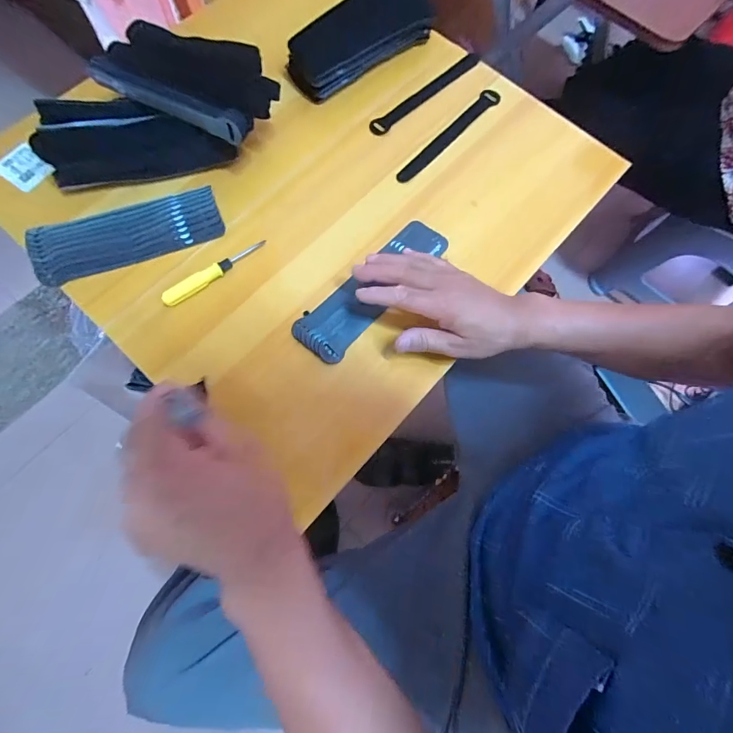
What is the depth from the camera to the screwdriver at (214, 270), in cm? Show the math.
Edges: (162, 302), (265, 242)
Actual span parallel to the image plane ≈ 12.9 cm
Span in the image = √((265 - 162)² + (302 - 242)²) = 119 px
Focal length ≈ 380 px
Distance from the camera = focal length · actual span / span in the image = 380 · 12.9 / 119 = 41.2 cm
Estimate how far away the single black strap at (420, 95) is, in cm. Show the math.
Edges: (371, 132), (478, 57)
Actual span parallel to the image plane ≈ 17.5 cm
Span in the image = √((478 - 371)² + (132 - 57)²) = 131 px
Distance from the camera = focal length · actual span / span in the image = 380 · 17.5 / 131 = 50.8 cm
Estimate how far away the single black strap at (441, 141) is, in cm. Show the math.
Edges: (396, 180), (497, 92)
Actual span parallel to the image plane ≈ 17.3 cm
Span in the image = √((497 - 396)² + (180 - 92)²) = 134 px
Distance from the camera = focal length · actual span / span in the image = 380 · 17.3 / 134 = 49.1 cm
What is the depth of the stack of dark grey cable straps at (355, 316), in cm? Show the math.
Edges: (430, 227), (308, 350)
Actual span parallel to the image plane ≈ 19.4 cm
Span in the image = √((430 - 308)² + (350 - 227)²) = 173 px
Distance from the camera = focal length · actual span / span in the image = 380 · 19.4 / 173 = 42.6 cm
